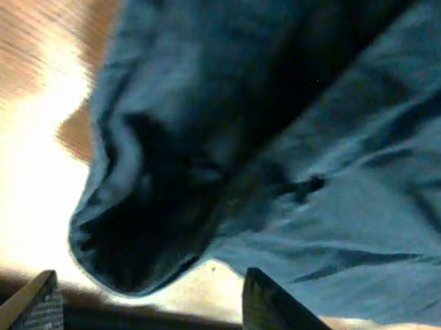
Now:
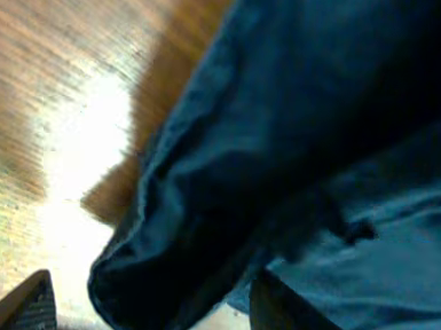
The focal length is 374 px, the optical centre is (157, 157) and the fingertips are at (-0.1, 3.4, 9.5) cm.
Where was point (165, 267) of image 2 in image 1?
[135, 212]
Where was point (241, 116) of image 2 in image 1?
[169, 53]
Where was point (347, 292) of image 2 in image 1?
[308, 236]
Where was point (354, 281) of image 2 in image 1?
[313, 225]
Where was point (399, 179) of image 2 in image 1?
[328, 131]
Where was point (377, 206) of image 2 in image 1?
[319, 160]
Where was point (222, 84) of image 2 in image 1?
[149, 23]
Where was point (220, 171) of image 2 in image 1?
[162, 109]
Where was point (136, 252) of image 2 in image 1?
[106, 200]
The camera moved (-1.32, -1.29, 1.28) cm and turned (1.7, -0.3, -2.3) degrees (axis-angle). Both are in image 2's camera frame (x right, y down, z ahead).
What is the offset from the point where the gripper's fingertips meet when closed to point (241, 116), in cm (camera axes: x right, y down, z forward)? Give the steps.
In image 1: (169, 53)
Lens distortion: small
Corrected for the turn = (169, 53) rotated by (-1.7, 0.3, 2.3) degrees = (175, 65)
Disparity in x = 175 − 241 = -66 px
Pixels from centre = 175 − 157 = 18 px
Depth = (focal length × move right − pixels from centre × move ahead) ÷ disparity = (374 × (-1.32) − 18 × 1.28) ÷ (-66) = (-493.68 − 23.04) ÷ (-66) = -516.72 ÷ (-66) = 7.8 cm
Right of the camera = (x − centre x) × depth ÷ focal length = (241 − 157) × 7.8 ÷ 374 = 1.8 cm
Down from the camera = (y − centre y) × depth ÷ focal length = (116 − 157) × 7.8 ÷ 374 = -0.9 cm
Offset = (right, down, depth) − fingertips = (1.8, -0.9, 7.8) − (-0.1, 3.4, 9.5) = (1.9, -4.3, -1.7) cm
If I closed now, would that point be between the fingertips? no
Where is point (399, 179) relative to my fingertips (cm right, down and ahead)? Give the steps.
In image 1: (328, 131)
Lens distortion: small
Corrected for the turn = (328, 131) rotated by (-1.7, 0.3, 2.3) degrees = (331, 149)
Disparity in x = 331 − 399 = -68 px
Pixels from centre = 331 − 157 = 174 px
Depth = (focal length × move right − pixels from centre × move ahead) ÷ disparity = (374 × (-1.32) − 174 × 1.28) ÷ (-68) = (-493.68 − 222.72) ÷ (-68) = -716.4 ÷ (-68) = 10.5 cm
Right of the camera = (x − centre x) × depth ÷ focal length = (399 − 157) × 10.5 ÷ 374 = 6.8 cm
Down from the camera = (y − centre y) × depth ÷ focal length = (179 − 157) × 10.5 ÷ 374 = 0.6 cm
Offset = (right, down, depth) − fingertips = (6.8, 0.6, 10.5) − (-0.1, 3.4, 9.5) = (6.9, -2.8, 1.0) cm
If I closed now, would that point be between the fingertips? no
